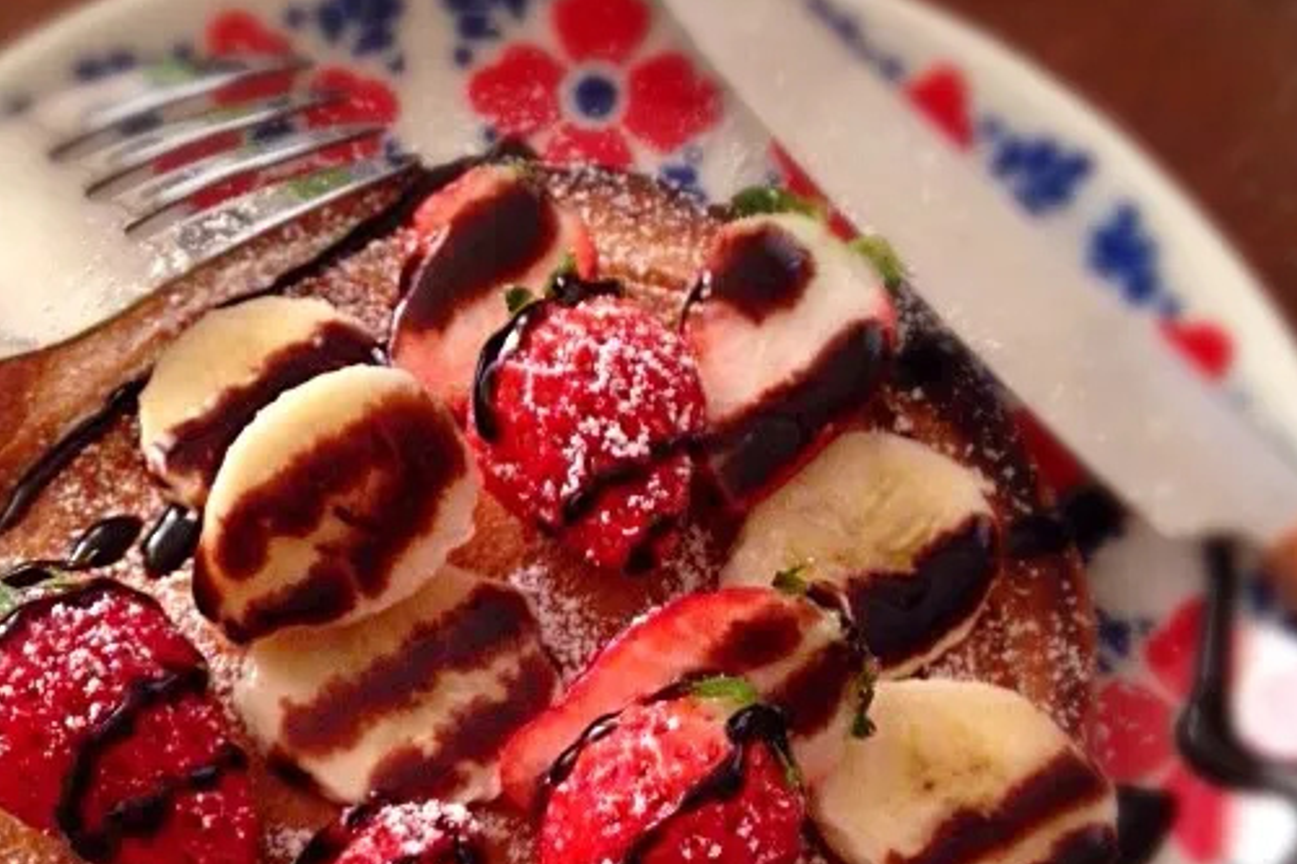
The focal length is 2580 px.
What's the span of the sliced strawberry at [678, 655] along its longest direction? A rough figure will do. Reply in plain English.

Probably 4 cm.

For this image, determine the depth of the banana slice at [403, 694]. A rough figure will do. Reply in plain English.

About 32 cm.

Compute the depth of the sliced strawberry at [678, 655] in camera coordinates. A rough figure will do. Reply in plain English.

Depth: 31 cm.

